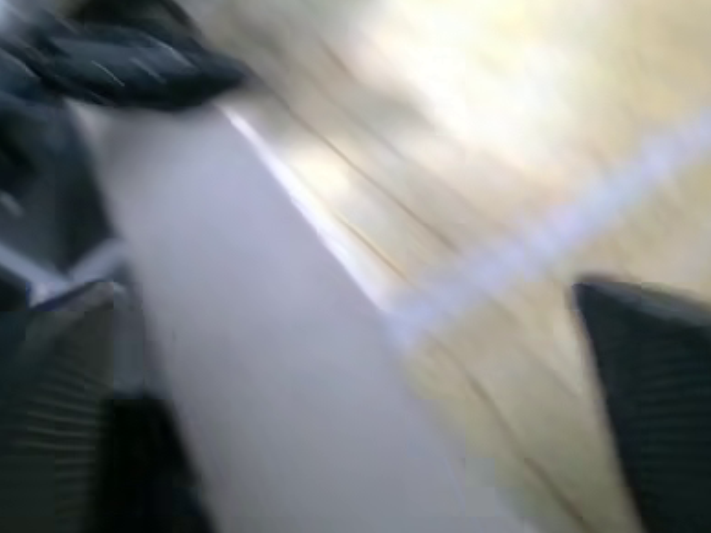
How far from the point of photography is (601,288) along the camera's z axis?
0.335 feet

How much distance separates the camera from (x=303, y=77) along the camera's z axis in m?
0.25

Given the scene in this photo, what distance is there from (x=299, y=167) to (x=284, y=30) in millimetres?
71

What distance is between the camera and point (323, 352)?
19.8 centimetres

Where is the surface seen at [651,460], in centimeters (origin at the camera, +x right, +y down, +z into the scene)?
(3.4, 2.3, 8.9)

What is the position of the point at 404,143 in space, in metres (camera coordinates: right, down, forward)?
(0.013, -0.035, 0.208)

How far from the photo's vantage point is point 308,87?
250 mm

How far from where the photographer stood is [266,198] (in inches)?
9.63

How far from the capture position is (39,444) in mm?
71

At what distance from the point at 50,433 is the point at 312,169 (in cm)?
16.7

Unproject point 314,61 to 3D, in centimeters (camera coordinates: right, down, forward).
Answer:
(-1.5, -7.2, 25.4)

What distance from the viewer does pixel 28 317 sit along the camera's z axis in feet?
0.29

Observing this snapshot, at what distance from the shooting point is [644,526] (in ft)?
0.30

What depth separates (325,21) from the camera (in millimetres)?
262

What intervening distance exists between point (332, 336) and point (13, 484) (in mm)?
136
